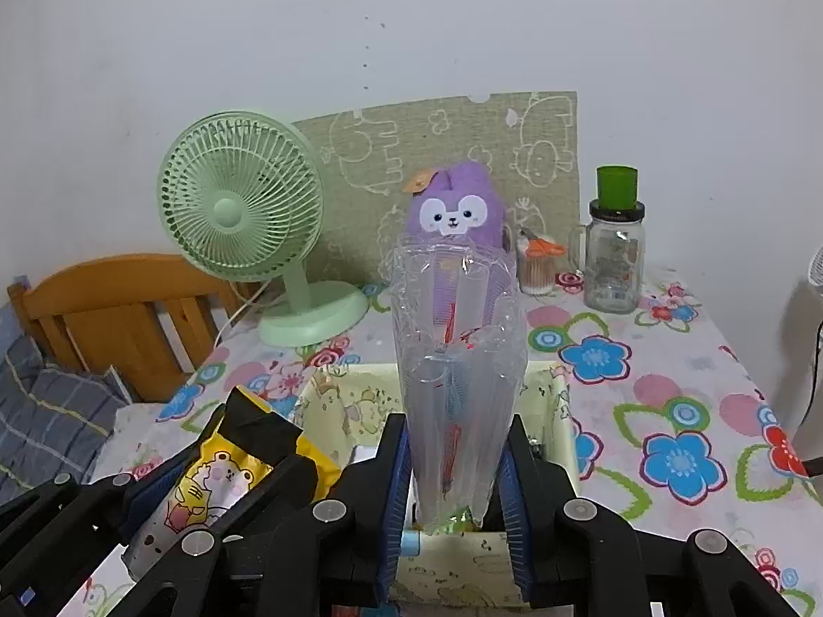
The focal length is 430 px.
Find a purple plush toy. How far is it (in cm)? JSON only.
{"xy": [461, 200], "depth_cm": 56.6}
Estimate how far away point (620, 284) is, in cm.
52.1
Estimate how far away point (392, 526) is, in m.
0.08
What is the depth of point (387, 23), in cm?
50.6
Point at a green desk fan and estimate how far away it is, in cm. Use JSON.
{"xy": [238, 178], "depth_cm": 41.3}
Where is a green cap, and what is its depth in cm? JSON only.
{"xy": [616, 181], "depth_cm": 46.9}
